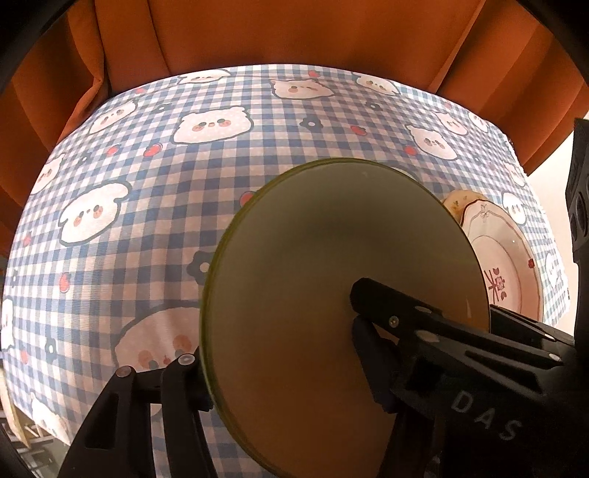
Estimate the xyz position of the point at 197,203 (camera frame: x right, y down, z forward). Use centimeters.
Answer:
(-9.0, -4.8, 18.8)

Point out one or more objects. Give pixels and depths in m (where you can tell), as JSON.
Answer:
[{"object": "orange curtain", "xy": [294, 33]}, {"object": "white plate", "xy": [504, 265]}, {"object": "blue checked tablecloth", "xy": [147, 183], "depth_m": 0.191}]

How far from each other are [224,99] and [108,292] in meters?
0.288

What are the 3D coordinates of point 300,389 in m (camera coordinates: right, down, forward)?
(0.002, 0.059, 0.089)

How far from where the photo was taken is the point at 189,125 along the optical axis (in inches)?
9.03

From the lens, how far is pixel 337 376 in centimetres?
10.0

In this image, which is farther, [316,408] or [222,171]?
[222,171]

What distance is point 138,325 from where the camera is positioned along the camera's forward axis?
5.60 inches

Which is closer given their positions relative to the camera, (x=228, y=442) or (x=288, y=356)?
(x=288, y=356)

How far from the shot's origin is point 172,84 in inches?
10.78

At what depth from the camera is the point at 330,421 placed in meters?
0.084

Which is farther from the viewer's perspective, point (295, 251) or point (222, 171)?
point (222, 171)

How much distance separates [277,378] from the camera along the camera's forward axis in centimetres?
8.5

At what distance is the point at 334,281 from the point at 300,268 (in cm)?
2.0

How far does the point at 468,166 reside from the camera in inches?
11.26

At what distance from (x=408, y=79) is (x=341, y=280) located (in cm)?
52.7

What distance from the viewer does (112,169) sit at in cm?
19.3
